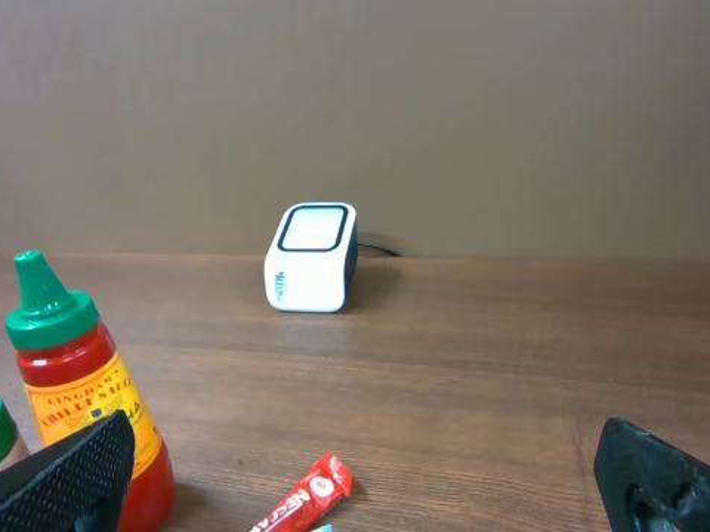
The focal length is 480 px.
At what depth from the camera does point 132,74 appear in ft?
2.052

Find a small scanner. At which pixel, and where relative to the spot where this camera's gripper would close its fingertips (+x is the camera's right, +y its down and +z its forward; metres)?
[311,277], offset (-0.047, -0.023, 0.415)

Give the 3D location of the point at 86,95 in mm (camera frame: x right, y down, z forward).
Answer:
(-363, -232, 653)

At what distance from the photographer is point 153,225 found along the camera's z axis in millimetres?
721

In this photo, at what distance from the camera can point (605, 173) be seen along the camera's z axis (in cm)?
55.0

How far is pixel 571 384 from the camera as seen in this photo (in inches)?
15.20

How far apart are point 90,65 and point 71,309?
527mm

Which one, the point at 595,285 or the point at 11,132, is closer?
the point at 595,285

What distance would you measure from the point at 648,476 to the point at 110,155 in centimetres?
75.1

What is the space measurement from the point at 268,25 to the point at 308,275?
30.2 cm

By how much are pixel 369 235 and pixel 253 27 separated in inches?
11.46

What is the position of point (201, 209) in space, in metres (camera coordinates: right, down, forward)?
(-0.218, -0.081, 0.690)

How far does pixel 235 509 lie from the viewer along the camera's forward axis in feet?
1.003

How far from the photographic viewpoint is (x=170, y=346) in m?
0.491

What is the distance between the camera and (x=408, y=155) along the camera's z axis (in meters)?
0.592

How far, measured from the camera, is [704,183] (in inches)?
20.88

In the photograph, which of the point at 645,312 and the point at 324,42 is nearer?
the point at 645,312

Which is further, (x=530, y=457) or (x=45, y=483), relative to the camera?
(x=530, y=457)
